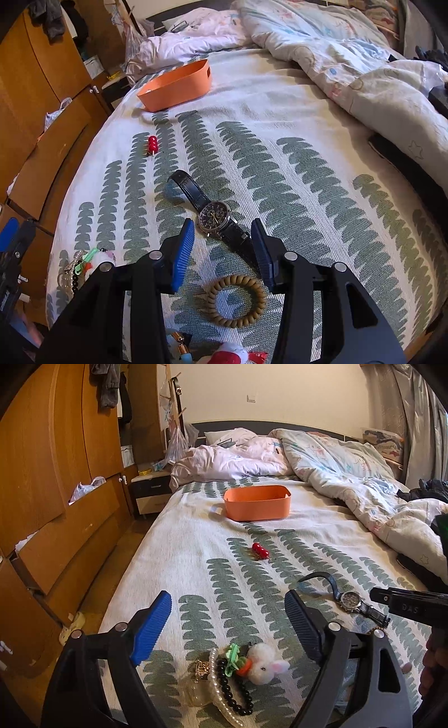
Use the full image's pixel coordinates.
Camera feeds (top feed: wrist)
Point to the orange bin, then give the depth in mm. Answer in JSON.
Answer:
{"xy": [179, 87], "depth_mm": 353}

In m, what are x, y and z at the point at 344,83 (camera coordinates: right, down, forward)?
(0.242, -0.191, 0.237)

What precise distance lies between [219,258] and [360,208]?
0.167 m

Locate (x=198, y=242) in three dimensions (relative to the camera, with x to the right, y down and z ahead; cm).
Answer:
(-2.3, 6.6, 17.6)

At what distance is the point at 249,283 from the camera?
13.3 centimetres

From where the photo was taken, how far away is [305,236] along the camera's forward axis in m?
0.148

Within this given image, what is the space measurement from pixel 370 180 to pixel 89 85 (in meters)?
1.844

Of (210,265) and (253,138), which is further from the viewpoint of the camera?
(253,138)

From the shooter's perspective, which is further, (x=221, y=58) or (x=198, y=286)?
(x=221, y=58)

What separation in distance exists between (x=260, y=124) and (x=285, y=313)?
0.270m

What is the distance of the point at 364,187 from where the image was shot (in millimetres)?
165

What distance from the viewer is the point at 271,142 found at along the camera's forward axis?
0.746 feet

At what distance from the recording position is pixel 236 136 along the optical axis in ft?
0.832

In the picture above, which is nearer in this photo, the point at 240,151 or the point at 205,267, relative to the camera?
the point at 205,267

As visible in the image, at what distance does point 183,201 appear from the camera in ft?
0.714

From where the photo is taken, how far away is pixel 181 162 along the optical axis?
0.269 m

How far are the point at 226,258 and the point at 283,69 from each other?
472mm

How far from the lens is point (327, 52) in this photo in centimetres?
29.0
